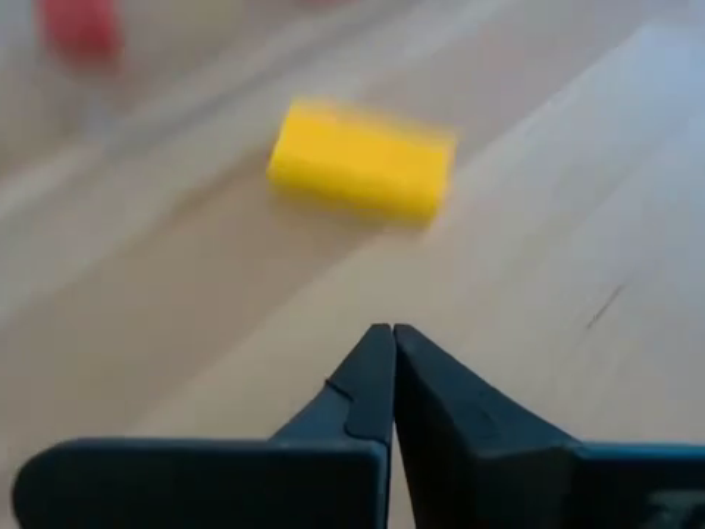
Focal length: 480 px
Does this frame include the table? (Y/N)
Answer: Y
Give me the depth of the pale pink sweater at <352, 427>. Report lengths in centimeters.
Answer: I don't see any pale pink sweater in this image.
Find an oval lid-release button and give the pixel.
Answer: I don't see an oval lid-release button.
